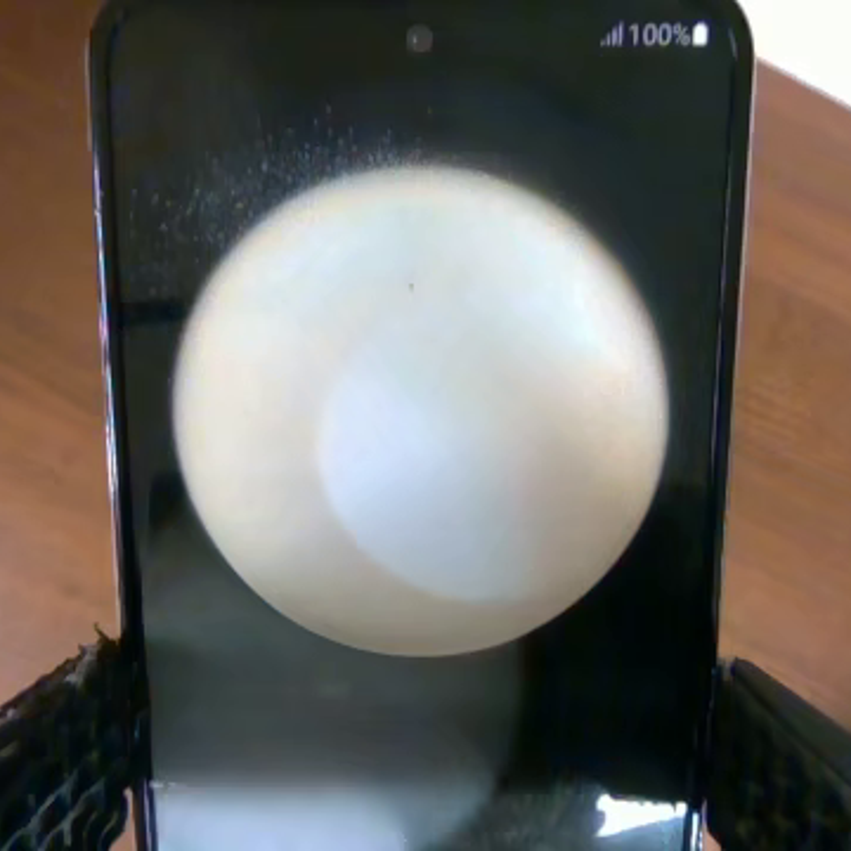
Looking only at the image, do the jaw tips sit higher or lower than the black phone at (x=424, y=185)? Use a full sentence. In the image, the jaw tips appear lower than the black phone at (x=424, y=185).
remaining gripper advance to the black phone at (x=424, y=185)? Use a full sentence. Looking down the gripper's axis, the fingertips are behind the black phone at (x=424, y=185) by 2 cm.
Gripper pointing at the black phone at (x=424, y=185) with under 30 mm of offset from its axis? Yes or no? no
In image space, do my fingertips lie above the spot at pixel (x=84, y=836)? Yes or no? Yes.
